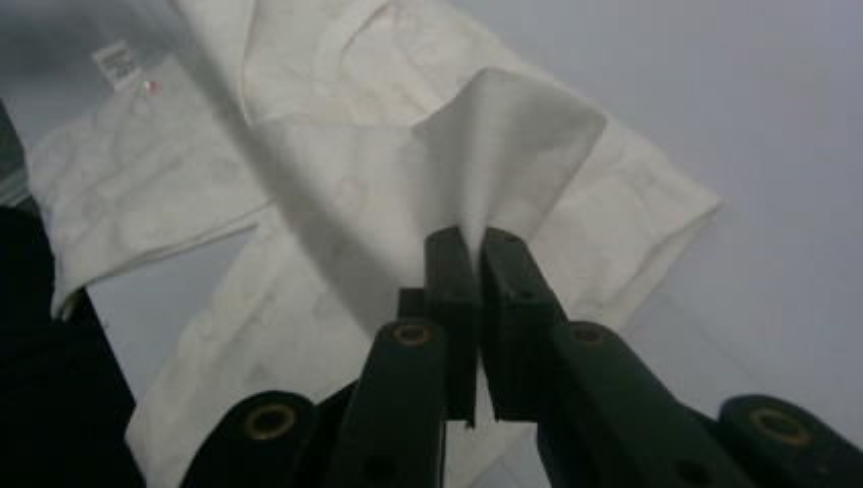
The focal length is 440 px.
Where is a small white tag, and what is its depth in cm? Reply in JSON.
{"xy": [114, 57], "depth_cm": 27.8}
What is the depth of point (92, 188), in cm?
23.7
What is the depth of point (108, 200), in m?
0.23
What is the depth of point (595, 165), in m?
0.20
